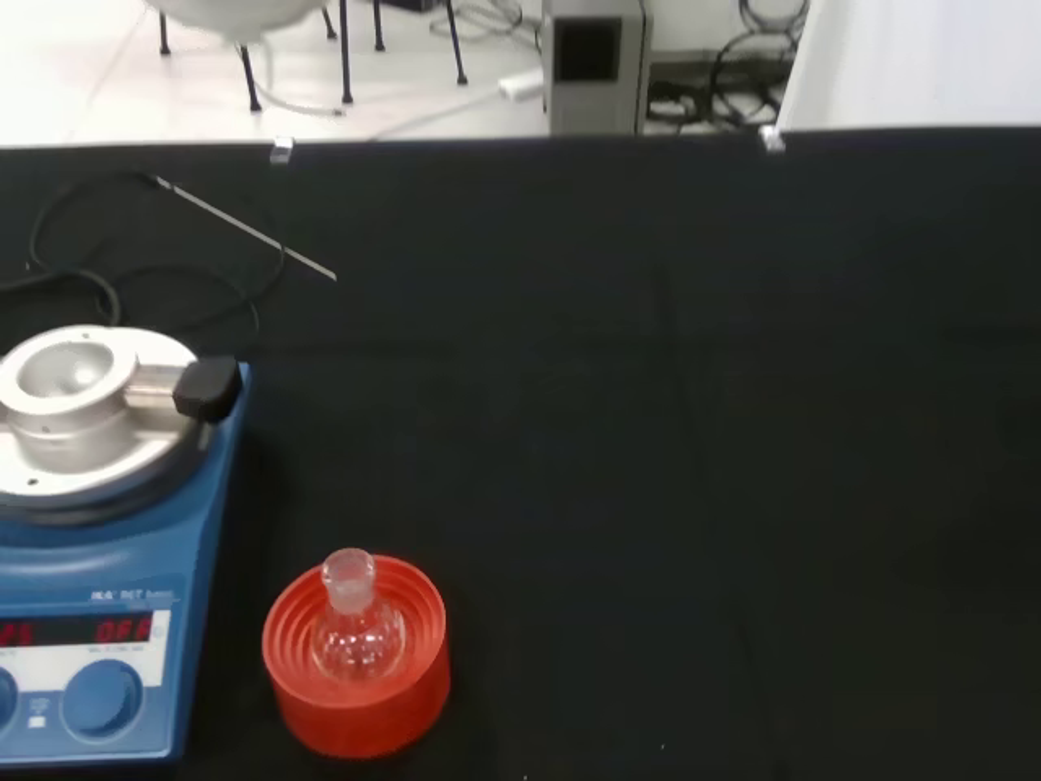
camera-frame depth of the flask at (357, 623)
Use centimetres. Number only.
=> 50.6
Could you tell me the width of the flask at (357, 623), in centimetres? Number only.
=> 4.3
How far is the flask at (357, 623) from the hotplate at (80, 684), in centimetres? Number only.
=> 13.7
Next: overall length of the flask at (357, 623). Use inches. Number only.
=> 2.6
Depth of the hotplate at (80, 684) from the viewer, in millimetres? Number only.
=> 494
